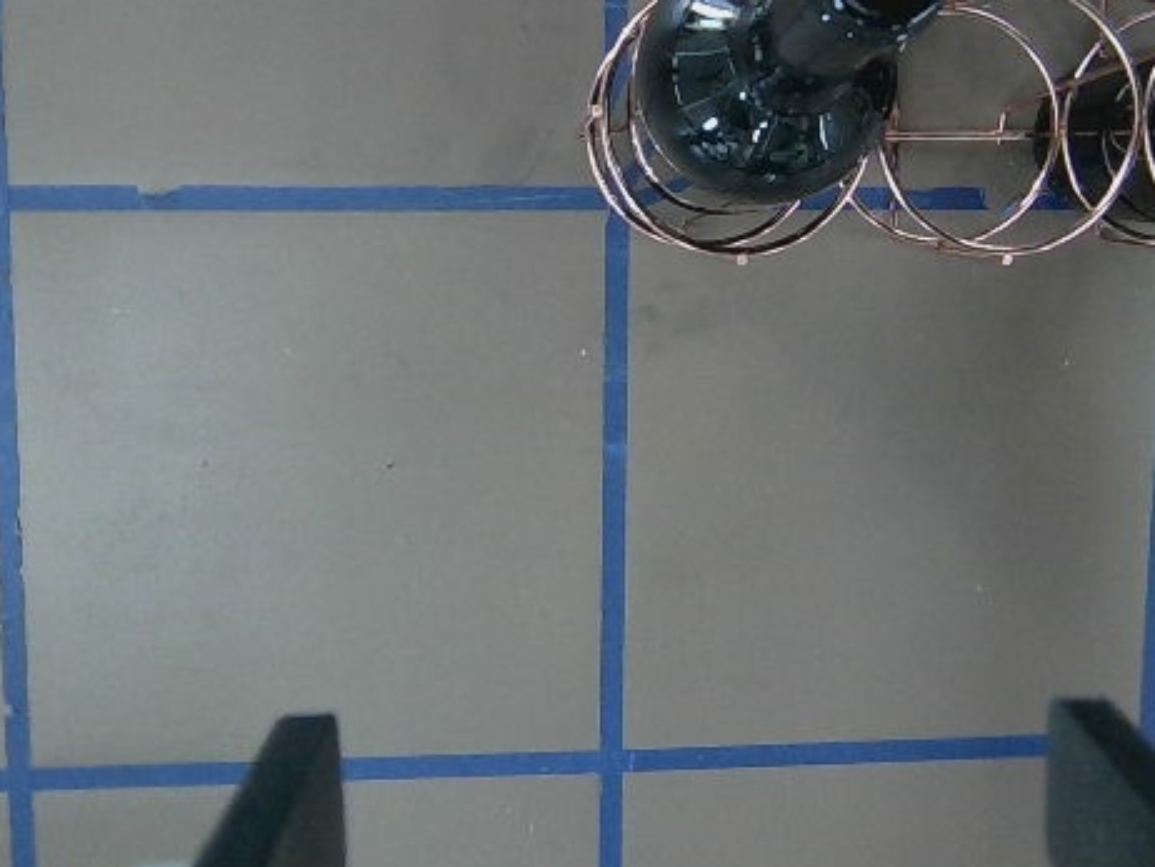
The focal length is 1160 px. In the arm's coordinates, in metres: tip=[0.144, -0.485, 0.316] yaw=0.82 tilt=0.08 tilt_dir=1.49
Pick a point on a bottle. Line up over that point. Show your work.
Bottle: at (763, 66)
Going straight down, the gripper lands at: (584, 414)
Offset right in the picture ≈ 0.036 m
Offset up in the picture ≈ 0.111 m
Picture right, in the arm's axes = (cos(yaw), sin(yaw)) = (cos(0.82), sin(0.82)) = (0.682, 0.731)
Picture up, in the arm's axes = (-sin(yaw), cos(yaw)) = (-0.731, 0.682)
Move = offset right * picture right + offset up * picture up = 0.036 * (0.682, 0.731) + 0.111 * (-0.731, 0.682) = (-0.057, 0.102) m
Target = tip + move = (0.144, -0.485) + (-0.057, 0.102) = (0.087, -0.383) m
Distance to move = sqrt((-0.057)^2 + 0.102^2) = 0.117 m
Lined up already (within 0.02 m)? 0.117 >= 0.02, so no
